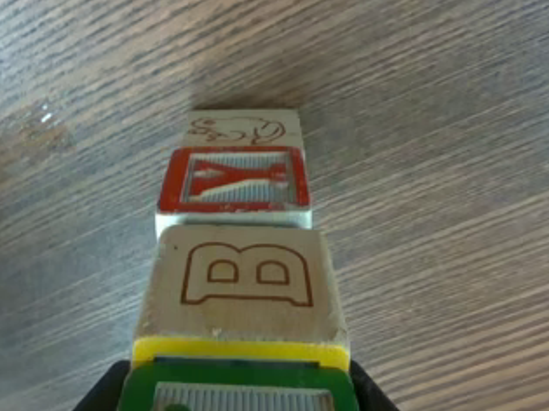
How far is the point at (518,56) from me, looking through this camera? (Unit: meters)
Approximately 0.154 m
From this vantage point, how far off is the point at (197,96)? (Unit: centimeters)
Approximately 15.6 cm
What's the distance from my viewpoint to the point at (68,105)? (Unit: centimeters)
Approximately 15.6 cm
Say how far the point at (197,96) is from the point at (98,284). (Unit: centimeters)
Approximately 7.5 cm
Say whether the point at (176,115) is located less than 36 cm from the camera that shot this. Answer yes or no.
Yes
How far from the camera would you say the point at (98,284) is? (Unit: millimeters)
Approximately 188 mm
